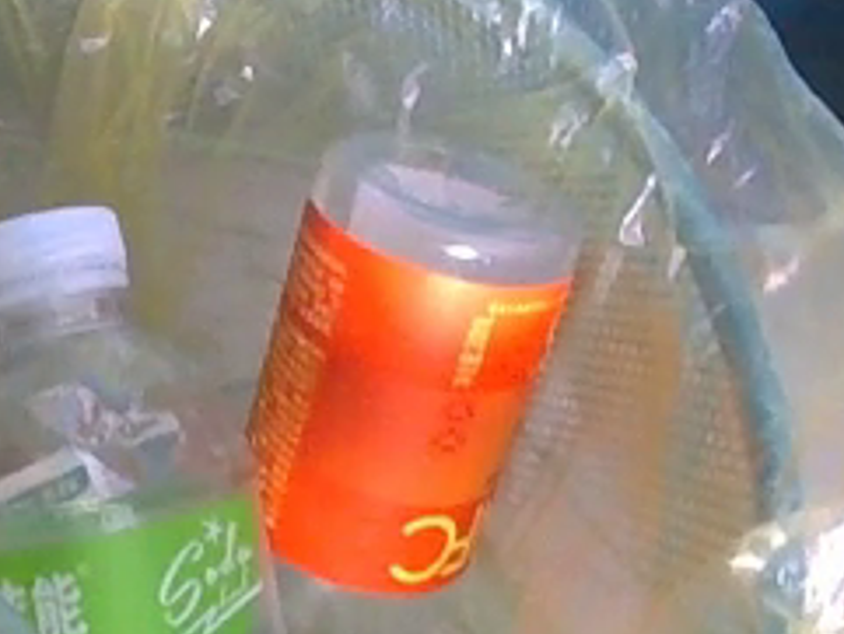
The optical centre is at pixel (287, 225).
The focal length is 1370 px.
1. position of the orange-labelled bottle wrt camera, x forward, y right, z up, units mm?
(266, 28, -9)
